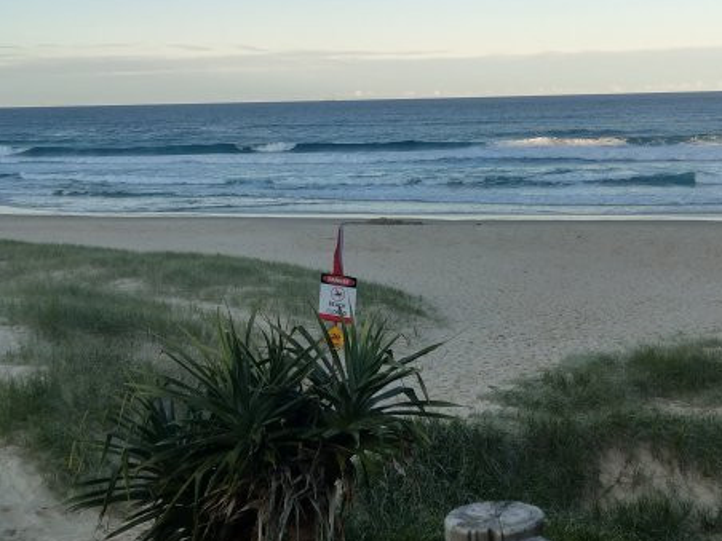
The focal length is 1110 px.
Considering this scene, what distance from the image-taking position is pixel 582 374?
11.4 metres

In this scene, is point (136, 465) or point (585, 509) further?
point (585, 509)

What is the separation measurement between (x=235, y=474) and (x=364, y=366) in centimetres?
87

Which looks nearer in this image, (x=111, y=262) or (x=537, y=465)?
(x=537, y=465)

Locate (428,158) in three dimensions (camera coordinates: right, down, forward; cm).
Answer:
(374, -618, 6095)

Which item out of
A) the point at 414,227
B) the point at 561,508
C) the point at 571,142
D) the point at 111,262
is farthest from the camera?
the point at 571,142

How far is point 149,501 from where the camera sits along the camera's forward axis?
629 cm

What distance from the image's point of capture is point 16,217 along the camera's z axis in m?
37.0

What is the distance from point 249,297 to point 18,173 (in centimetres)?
4473

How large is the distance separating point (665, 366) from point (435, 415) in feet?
20.1

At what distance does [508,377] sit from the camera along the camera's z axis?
1242 centimetres

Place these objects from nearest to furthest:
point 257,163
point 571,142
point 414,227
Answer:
point 414,227 → point 257,163 → point 571,142

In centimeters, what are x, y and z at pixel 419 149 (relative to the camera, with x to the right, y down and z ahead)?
(363, -756, 6872)

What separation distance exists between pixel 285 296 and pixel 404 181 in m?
33.1

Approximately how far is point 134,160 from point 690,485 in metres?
60.1

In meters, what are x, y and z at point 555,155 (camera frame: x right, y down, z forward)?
(10.58, -6.29, 60.36)

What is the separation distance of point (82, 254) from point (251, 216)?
524 inches

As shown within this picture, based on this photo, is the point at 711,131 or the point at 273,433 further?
the point at 711,131

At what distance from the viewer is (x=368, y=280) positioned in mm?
21205

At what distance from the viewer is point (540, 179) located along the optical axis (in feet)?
155

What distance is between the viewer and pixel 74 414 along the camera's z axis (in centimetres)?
895

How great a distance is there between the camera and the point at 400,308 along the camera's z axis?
16754 millimetres

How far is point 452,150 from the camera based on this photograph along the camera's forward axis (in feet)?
218
